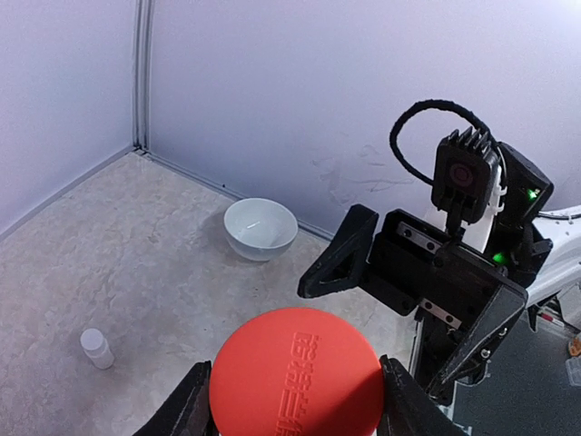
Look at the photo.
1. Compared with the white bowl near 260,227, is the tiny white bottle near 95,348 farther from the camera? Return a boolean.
false
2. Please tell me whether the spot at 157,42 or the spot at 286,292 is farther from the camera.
spot at 157,42
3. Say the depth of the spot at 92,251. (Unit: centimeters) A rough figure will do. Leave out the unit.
46
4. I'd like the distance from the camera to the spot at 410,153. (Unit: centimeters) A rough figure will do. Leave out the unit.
53
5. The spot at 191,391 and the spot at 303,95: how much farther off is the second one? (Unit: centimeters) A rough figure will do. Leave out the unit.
47
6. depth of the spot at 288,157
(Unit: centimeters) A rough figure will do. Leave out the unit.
63
